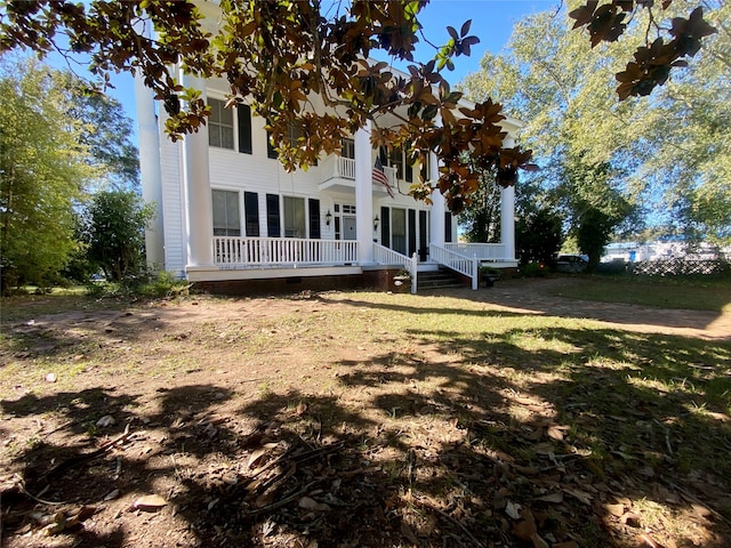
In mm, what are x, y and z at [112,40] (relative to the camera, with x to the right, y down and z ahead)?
(-2285, -2110, 3049)

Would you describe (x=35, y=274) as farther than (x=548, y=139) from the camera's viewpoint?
No

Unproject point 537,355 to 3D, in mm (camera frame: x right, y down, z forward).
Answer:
(1899, 902, 3729)

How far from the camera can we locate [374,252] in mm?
11328

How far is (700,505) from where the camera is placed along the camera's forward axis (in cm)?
156

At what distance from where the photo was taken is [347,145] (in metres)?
13.0

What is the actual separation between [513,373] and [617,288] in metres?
11.6

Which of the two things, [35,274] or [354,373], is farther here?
[35,274]

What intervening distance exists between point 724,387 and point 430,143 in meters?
3.31

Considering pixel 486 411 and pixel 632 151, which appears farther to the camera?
pixel 632 151

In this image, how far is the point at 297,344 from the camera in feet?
13.3

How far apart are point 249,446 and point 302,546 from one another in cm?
73

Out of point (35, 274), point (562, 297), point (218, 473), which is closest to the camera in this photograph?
point (218, 473)

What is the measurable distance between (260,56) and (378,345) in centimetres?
311

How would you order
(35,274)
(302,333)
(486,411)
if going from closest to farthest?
(486,411) → (302,333) → (35,274)

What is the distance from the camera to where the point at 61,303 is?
6535 mm

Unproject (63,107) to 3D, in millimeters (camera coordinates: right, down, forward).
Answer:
(-8874, -4881, 9914)

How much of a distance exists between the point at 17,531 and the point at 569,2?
17.9 m

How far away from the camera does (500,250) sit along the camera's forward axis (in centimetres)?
1497

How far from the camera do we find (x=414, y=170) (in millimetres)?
14727

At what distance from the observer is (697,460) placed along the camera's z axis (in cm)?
189

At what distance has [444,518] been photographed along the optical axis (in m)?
1.45

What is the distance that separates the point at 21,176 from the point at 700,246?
79.8 feet
